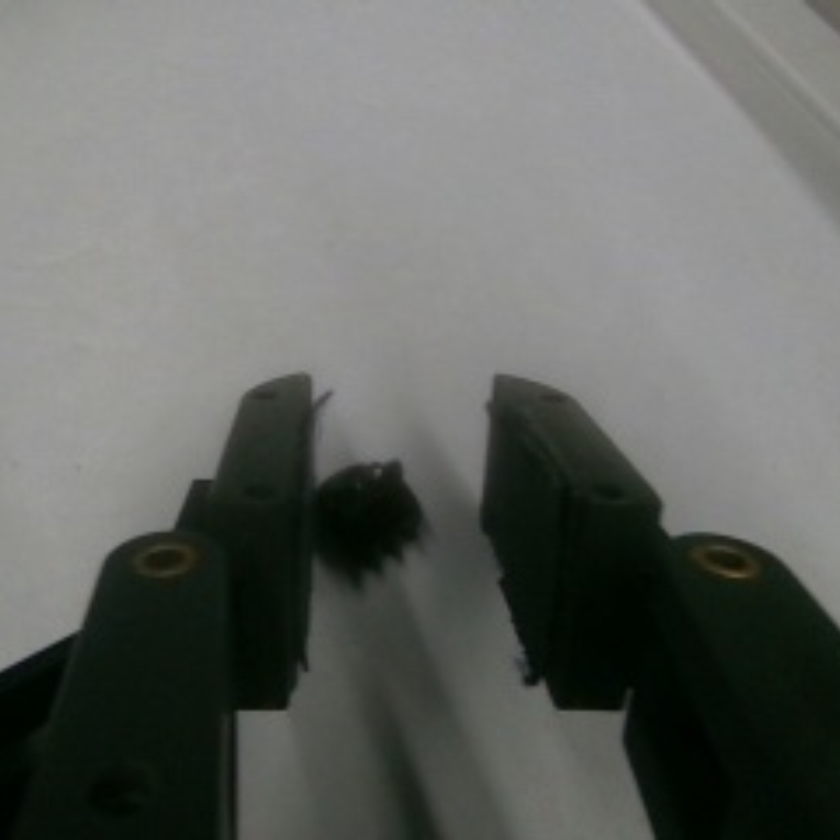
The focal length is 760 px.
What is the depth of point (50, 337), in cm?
12.3
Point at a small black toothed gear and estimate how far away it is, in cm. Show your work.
Position in the image: (365, 519)
Opposite edges: (339, 469), (388, 566)
Size in the image = sqrt((388 - 339)**2 + (566 - 469)**2) = 109 px
Real size ~ 1.5 cm
Depth = focal length * real size / size in the image = 760 * 1.5 / 109 = 10.5 cm
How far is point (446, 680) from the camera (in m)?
0.101
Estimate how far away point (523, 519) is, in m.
0.082
